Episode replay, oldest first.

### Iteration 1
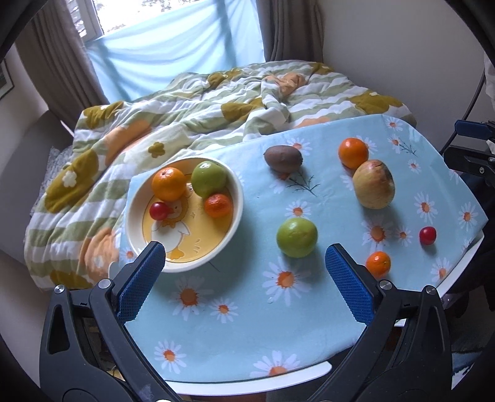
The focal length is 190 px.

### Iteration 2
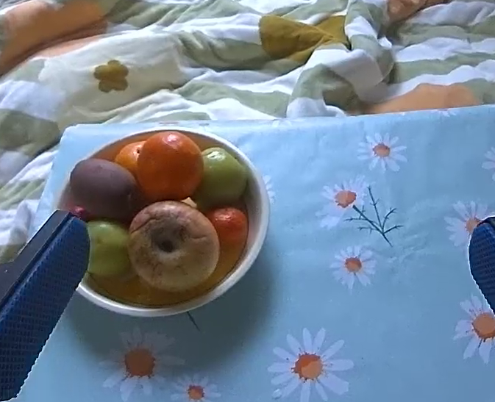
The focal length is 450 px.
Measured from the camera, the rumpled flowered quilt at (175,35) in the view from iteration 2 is 82.5 centimeters away.
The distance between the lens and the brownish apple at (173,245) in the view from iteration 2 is 34.3 centimeters.
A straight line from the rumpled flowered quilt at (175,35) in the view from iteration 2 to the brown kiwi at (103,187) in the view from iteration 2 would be 55.3 centimeters long.
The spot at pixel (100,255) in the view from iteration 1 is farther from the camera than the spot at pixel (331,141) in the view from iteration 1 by 11.7 centimeters.
